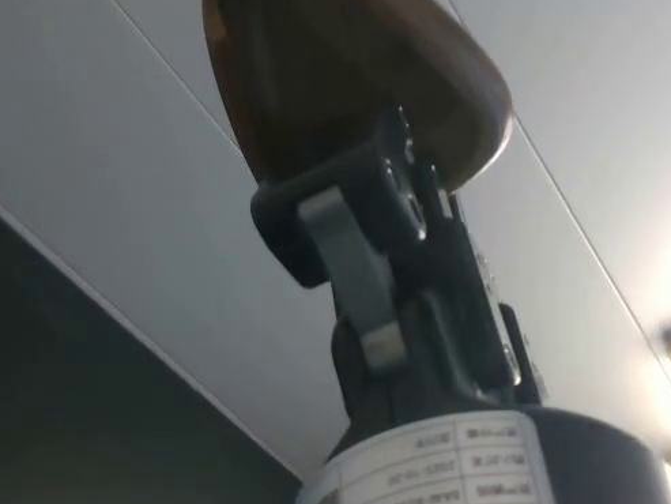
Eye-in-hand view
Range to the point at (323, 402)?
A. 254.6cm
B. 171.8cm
B.
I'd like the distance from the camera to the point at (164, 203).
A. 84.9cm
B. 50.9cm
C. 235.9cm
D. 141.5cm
D.
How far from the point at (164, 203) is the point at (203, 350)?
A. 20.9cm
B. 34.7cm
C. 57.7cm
B.
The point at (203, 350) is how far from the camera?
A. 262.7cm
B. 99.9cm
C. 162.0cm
C.
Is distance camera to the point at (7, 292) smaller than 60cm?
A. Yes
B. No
B.
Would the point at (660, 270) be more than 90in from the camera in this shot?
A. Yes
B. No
B.
